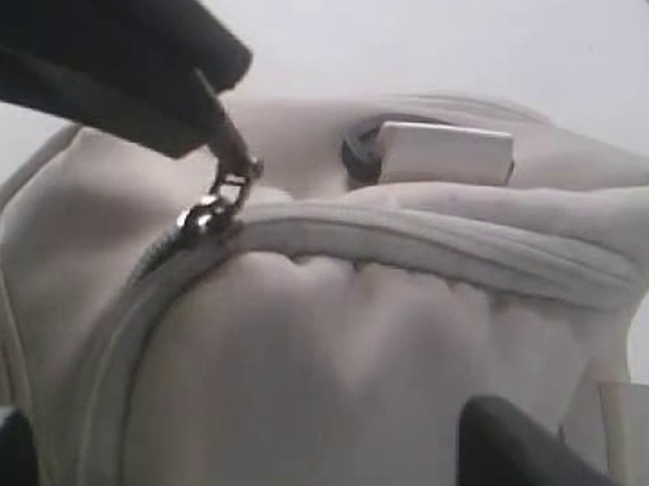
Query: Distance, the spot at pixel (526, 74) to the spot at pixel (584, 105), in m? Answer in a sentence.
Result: distance from the spot at pixel (526, 74) to the spot at pixel (584, 105) is roughly 0.048 m
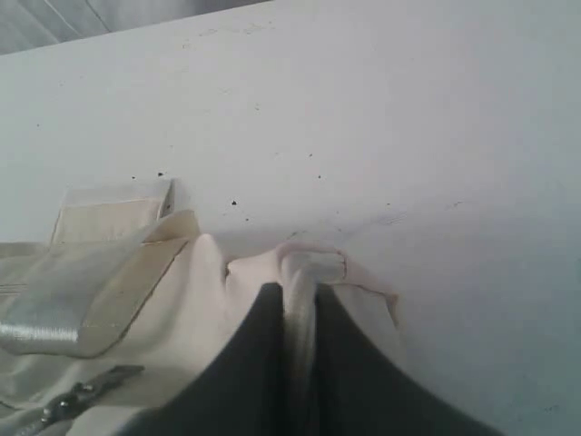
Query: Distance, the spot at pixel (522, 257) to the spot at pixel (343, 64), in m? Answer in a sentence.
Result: distance from the spot at pixel (522, 257) to the spot at pixel (343, 64) is roughly 0.236 m
